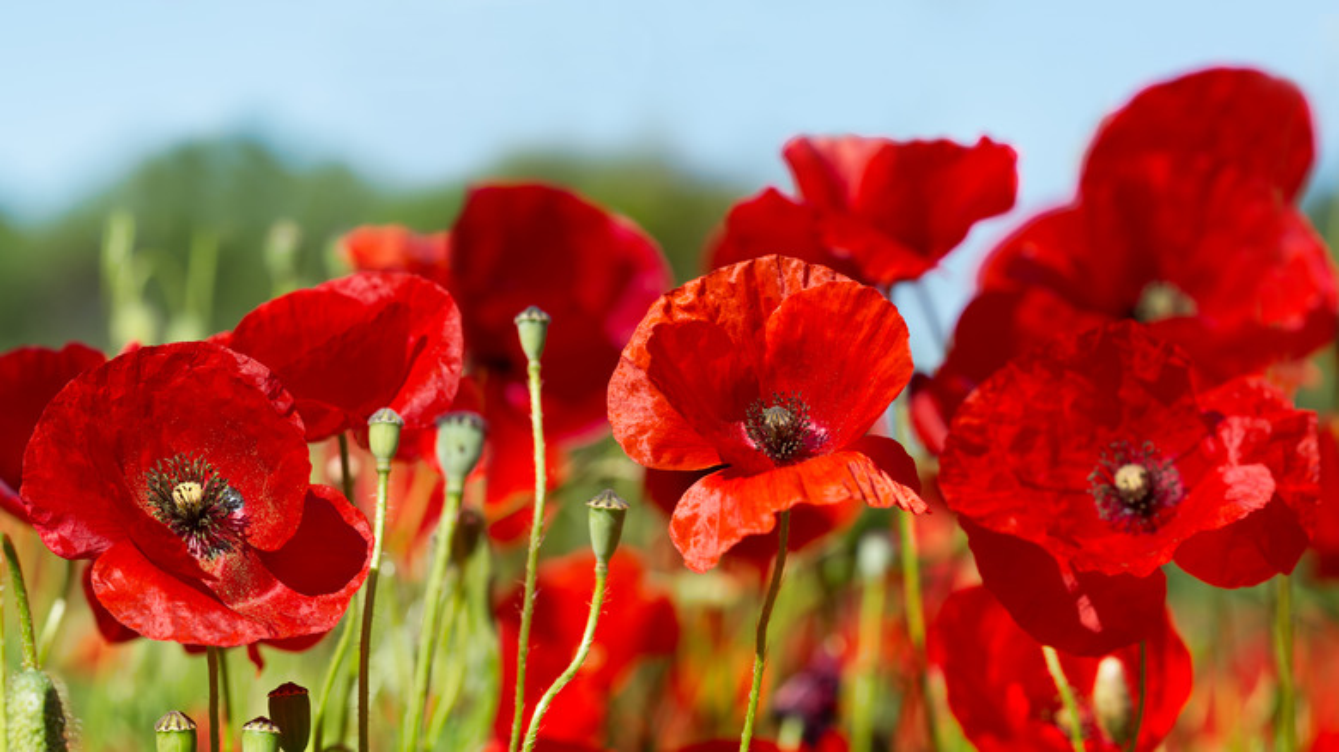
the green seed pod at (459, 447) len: 14 mm
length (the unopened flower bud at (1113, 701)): 18 mm
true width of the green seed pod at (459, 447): 8 mm
